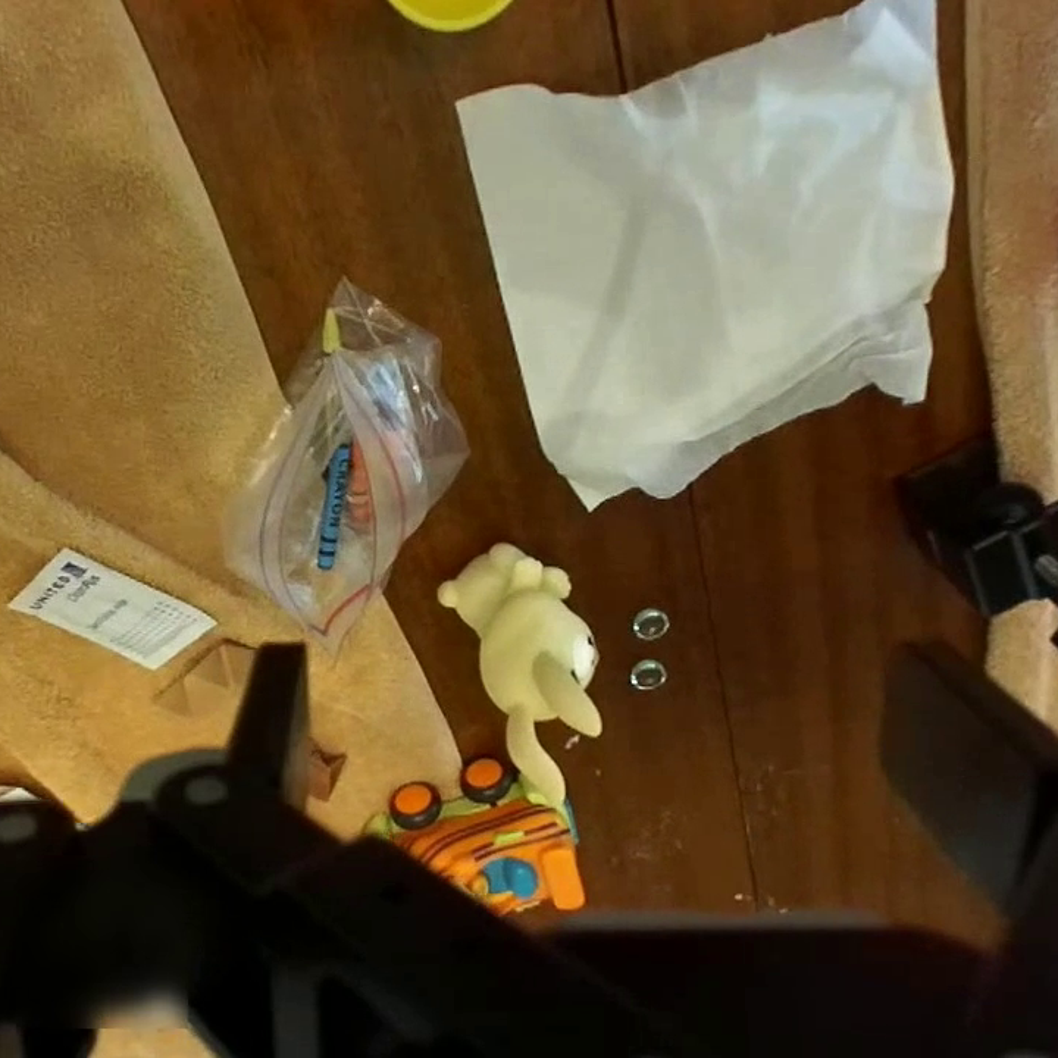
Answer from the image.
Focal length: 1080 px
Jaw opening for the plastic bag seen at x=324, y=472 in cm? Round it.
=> 7 cm.
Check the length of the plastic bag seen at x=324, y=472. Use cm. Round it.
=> 14 cm.
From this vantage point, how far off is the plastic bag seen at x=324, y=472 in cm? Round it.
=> 46 cm.
